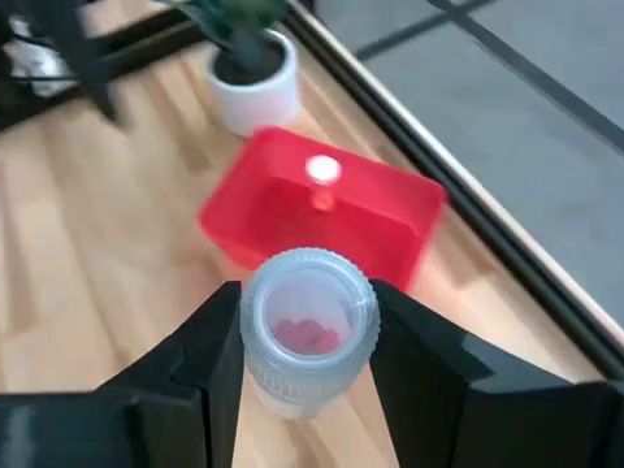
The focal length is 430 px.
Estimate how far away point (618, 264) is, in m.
1.18
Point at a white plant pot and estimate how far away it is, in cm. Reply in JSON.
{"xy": [261, 104], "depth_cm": 44.5}
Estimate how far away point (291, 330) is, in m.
0.09
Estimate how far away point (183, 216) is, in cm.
44.8
